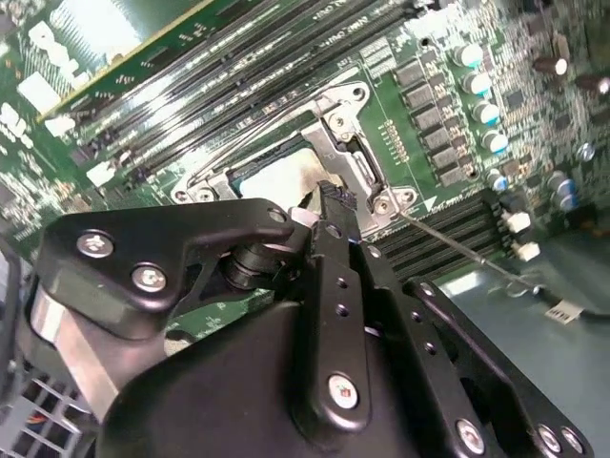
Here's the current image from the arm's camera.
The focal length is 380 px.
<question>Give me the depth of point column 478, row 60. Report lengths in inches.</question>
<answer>5.8</answer>
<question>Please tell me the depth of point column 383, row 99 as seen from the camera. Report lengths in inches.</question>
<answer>6.3</answer>
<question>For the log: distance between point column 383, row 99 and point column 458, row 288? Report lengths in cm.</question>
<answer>11.5</answer>
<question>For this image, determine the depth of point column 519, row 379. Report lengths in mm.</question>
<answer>93</answer>
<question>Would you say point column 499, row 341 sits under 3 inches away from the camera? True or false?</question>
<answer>false</answer>
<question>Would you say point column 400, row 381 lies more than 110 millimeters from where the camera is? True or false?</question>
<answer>false</answer>
